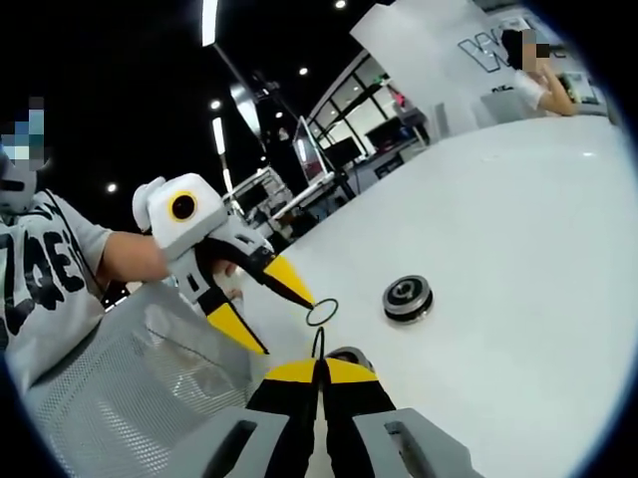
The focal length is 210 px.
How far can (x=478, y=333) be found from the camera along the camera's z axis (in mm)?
103

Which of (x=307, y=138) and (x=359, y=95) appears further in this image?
(x=359, y=95)

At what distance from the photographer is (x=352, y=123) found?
3.509 m

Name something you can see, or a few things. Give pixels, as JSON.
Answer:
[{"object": "thin rubber ring", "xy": [321, 314]}]

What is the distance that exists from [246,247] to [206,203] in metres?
0.056

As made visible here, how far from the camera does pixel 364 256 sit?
301 mm

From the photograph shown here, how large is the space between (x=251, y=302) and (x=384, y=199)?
0.394 metres

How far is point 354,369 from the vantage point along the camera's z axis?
88 mm

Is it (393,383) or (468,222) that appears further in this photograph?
(468,222)

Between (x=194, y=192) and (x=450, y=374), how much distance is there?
23.5cm

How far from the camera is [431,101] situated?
5.230 ft

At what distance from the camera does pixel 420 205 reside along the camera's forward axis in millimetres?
338

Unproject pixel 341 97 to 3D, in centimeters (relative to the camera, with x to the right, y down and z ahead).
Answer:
(39.4, -299.4, 319.2)

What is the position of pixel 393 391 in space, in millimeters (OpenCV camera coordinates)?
(47, 89, 109)

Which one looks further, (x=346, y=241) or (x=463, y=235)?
(x=346, y=241)

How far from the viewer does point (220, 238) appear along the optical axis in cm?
18.1

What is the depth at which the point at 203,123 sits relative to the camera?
220.8 centimetres

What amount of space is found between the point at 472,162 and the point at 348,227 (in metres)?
0.346
